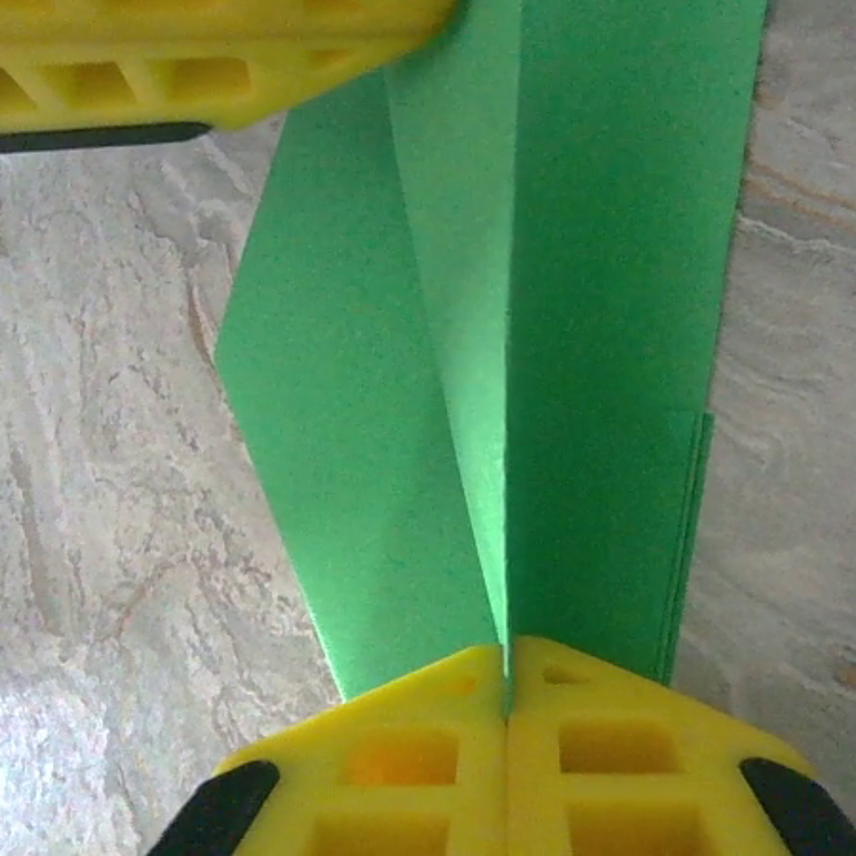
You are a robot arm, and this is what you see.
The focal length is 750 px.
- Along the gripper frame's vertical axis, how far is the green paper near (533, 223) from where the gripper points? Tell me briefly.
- You'd move 5.1 cm up.
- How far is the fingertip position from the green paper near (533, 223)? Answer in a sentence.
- From the end effector fingertips to the green paper near (533, 223) it is 5.9 cm.
